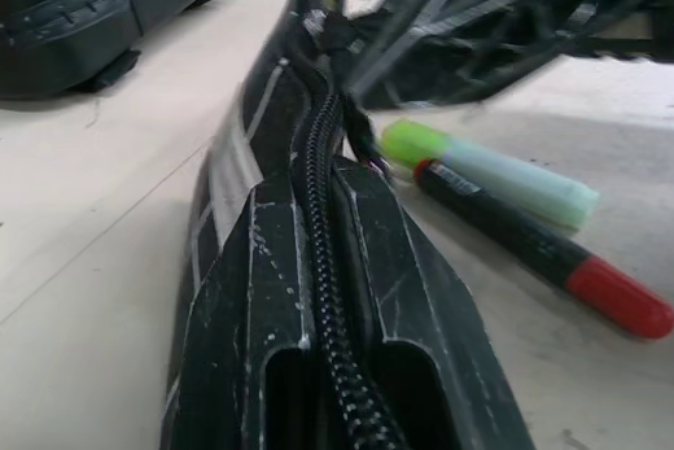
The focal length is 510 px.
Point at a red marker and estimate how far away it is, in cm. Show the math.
Position in the image: (547, 253)
Endpoints: (531, 269), (554, 232)
Apparent size = sqrt((554 - 531)^2 + (269 - 232)^2) = 44 px
Real size ≈ 1.8 cm
Depth = focal length * real size / apparent size = 510 * 1.8 / 44 = 20.9 cm
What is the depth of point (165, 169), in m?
0.304
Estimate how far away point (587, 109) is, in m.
0.336
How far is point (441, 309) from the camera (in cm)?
6.0
